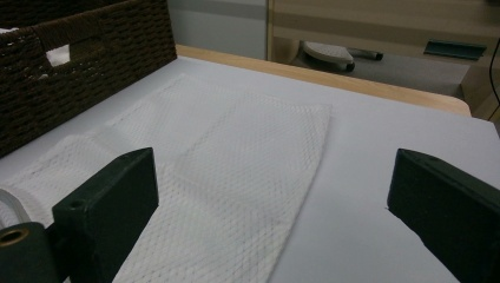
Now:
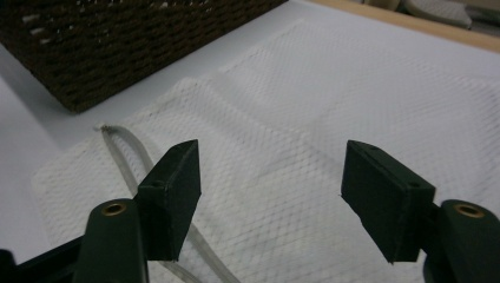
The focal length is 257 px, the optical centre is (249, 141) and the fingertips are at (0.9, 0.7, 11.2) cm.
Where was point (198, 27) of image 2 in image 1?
[85, 90]
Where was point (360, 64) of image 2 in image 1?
[226, 104]
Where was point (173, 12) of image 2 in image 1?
[55, 80]
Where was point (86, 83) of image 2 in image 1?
out of view
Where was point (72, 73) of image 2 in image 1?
out of view
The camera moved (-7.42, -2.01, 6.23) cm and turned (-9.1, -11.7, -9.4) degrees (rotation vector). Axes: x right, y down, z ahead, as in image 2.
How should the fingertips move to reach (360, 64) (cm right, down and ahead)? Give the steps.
Same point in image 1: (226, 104)
Lens distortion: small
Corrected for the turn = (226, 104) rotated by (9.1, 11.7, 9.4) degrees = (289, 62)
Parallax in x = 289 − 360 = -71 px
Pixels from centre = 289 − 249 = 40 px
Depth = (focal length × move right − pixels from centre × move ahead) / parallax = (257 × (-7.42) − 40 × 6.23) / (-71) = (-1906.94 − 249.2) / (-71) = -2156.14 / (-71) = 30.4 cm
Right of the camera = (x − centre x) × depth / focal length = (360 − 249) × 30.4 / 257 = 13.1 cm
Down from the camera = (y − centre y) × depth / focal length = (64 − 141) × 30.4 / 257 = -9.1 cm
From the fingertips = (right, down, depth) − fingertips = (13.1, -9.1, 30.4) − (0.9, 0.7, 11.2) = (12.2, -9.8, 19.2) cm
Is that point where the fingertips would close? no
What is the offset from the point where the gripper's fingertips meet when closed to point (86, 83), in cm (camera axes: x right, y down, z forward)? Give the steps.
Same point in image 1: out of view, so can't triangulate
Depth by eye ≈ 25.3 cm
Right of the camera ≈ -16.2 cm
Down from the camera ≈ -5.8 cm
From the fingertips = (right, down, depth) − fingertips = (-16.2, -5.8, 25.3) − (0.9, 0.7, 11.2) = (-17.1, -6.5, 14.1) cm
Is that point where the fingertips would close? no
